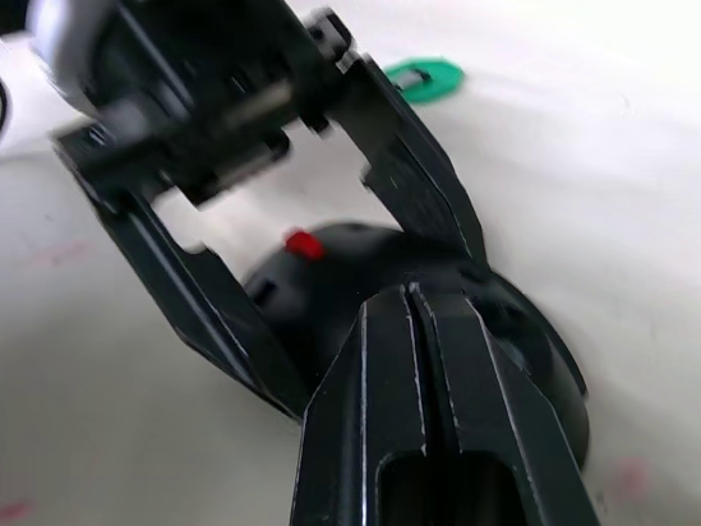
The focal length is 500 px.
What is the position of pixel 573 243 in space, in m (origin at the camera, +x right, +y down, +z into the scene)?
(0.073, -0.007, 0.161)

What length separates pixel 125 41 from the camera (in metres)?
0.115

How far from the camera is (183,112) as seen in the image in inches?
4.53

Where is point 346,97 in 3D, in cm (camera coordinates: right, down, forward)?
(-0.1, -5.1, 15.3)

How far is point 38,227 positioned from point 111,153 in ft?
0.485

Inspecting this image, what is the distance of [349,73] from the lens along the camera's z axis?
0.148 m

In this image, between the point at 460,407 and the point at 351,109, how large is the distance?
4.53 inches

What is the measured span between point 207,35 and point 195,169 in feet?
0.114

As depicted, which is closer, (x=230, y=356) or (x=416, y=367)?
(x=416, y=367)

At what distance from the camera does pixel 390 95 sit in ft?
0.474

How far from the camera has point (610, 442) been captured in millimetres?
113

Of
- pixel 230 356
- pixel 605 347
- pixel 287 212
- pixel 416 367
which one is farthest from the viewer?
pixel 287 212

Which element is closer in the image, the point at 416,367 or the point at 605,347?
the point at 416,367

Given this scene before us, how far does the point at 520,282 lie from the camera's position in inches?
6.01

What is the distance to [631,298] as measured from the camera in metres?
0.141

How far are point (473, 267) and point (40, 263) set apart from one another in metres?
0.183

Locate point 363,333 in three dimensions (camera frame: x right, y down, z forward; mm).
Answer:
(2, 10, 72)

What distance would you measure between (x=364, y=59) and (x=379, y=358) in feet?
0.354

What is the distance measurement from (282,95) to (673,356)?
12.3 cm

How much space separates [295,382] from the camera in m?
0.113

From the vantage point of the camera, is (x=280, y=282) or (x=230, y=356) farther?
(x=280, y=282)

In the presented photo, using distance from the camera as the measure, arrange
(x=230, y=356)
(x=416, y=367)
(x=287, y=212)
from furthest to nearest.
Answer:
(x=287, y=212), (x=230, y=356), (x=416, y=367)

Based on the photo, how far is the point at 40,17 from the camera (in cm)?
11.5
